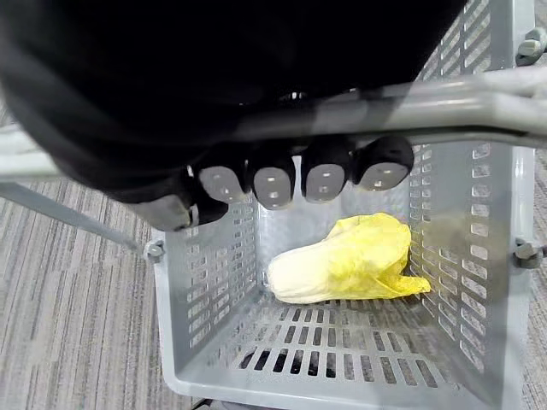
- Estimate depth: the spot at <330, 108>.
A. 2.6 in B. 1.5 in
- A.
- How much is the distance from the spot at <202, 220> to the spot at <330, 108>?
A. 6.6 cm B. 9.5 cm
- A.
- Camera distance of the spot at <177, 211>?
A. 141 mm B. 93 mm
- B.
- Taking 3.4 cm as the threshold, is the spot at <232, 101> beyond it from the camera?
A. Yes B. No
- A.
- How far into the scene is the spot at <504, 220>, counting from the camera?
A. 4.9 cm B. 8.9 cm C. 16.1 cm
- C.
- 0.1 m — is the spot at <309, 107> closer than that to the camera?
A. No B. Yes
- B.
